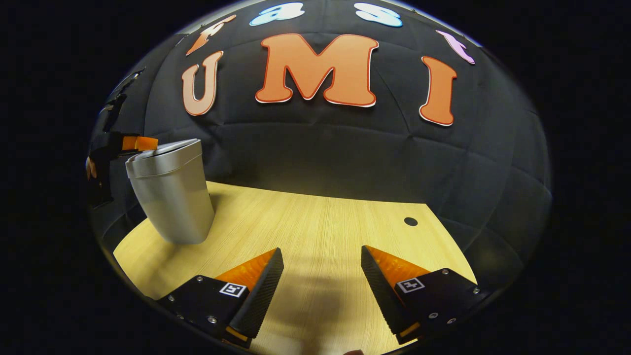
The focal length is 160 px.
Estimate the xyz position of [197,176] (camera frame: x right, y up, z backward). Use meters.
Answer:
(-0.308, 0.015, -0.322)

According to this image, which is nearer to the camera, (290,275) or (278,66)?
(290,275)

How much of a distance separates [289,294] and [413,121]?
1.934 feet

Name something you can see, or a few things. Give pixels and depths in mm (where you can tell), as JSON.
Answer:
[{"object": "small lidded bin", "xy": [170, 193]}, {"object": "pale wooden tabletop", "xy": [316, 227], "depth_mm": 433}]

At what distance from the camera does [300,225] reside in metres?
0.438

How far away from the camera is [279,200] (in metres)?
0.550

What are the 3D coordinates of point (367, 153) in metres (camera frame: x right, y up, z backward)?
(0.157, 0.100, -0.458)

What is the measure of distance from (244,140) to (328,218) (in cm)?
40.6

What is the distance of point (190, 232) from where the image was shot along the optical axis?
28.2 cm

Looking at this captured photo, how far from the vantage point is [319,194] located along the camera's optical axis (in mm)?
578

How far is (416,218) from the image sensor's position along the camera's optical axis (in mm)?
453

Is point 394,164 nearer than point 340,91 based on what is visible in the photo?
No

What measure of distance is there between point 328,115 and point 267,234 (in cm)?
41.2

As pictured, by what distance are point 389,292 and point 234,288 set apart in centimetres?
9.4

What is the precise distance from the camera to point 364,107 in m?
0.378

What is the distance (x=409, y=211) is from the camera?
19.51 inches

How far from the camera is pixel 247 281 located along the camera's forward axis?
0.082 meters

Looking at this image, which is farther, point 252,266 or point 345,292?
point 345,292
